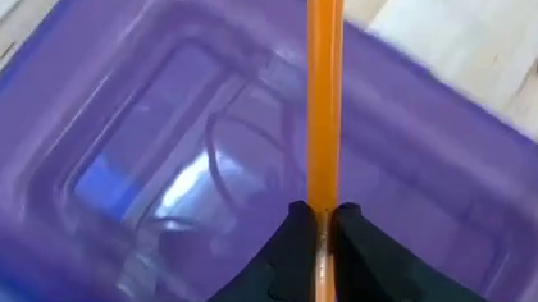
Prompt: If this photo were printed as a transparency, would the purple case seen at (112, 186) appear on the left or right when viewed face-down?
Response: right

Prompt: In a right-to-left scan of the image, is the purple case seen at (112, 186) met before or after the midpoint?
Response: after

